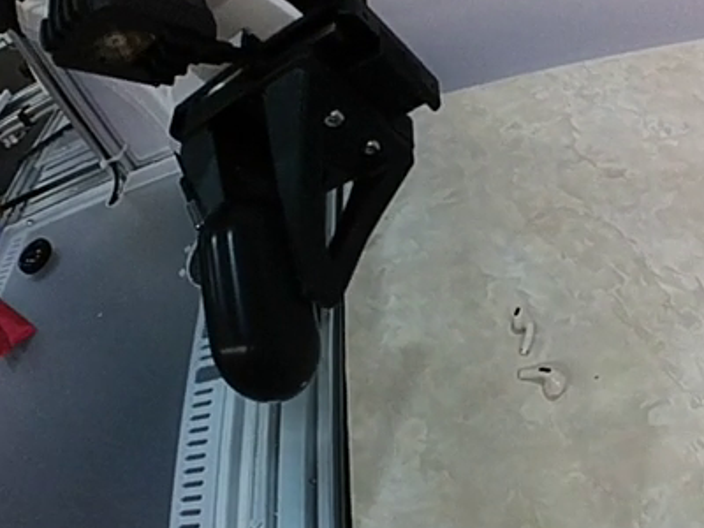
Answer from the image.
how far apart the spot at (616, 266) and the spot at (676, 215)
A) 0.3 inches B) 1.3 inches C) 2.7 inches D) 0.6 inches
C)
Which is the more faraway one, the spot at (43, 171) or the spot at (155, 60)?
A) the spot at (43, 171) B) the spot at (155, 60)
A)
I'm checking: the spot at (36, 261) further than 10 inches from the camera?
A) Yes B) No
A)
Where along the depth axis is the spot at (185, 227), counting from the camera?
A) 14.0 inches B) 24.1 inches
B)
